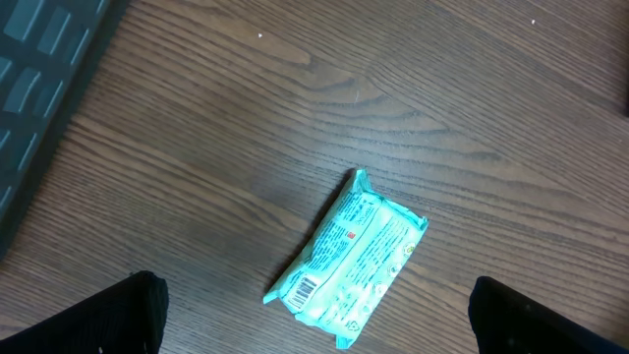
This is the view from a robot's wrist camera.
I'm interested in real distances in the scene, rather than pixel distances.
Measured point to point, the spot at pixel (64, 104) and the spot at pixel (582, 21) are 0.430m apart.
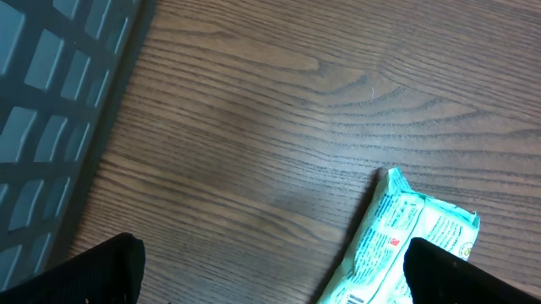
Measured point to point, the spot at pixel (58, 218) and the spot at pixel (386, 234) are 0.216m apart.
